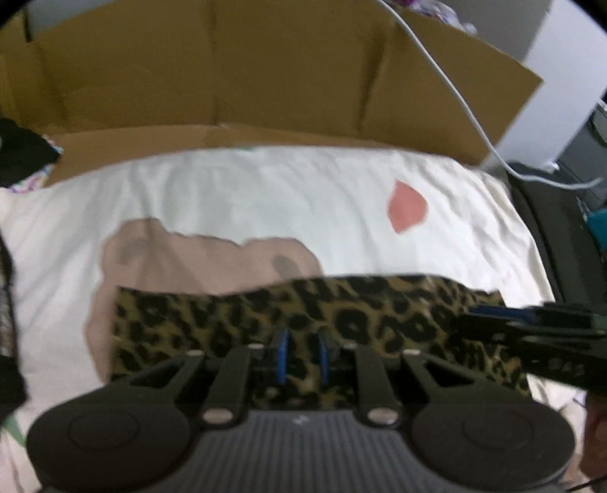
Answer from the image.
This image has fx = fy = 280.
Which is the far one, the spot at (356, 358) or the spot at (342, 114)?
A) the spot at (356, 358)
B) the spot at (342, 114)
B
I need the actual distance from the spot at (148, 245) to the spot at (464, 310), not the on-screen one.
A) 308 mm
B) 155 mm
A
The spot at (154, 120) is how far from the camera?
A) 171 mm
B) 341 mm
B
